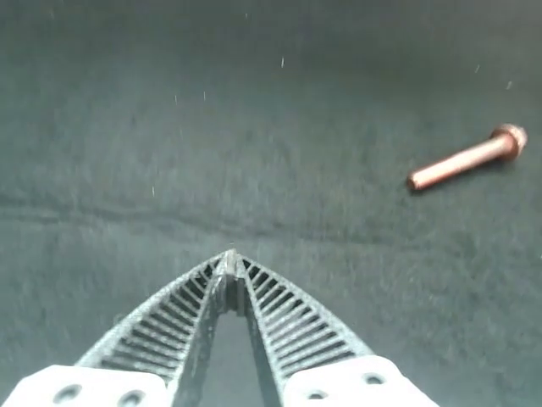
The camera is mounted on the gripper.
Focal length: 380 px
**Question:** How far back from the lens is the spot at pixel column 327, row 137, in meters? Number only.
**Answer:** 0.222

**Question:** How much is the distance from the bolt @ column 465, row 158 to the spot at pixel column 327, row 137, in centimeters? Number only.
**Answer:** 7.7

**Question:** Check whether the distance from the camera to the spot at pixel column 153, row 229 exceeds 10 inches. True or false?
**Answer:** false

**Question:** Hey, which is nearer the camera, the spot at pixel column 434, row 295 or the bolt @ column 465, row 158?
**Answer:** spot at pixel column 434, row 295

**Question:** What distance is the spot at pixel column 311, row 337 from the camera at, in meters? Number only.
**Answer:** 0.091

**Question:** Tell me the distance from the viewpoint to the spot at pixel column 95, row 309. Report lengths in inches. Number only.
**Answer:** 6.4

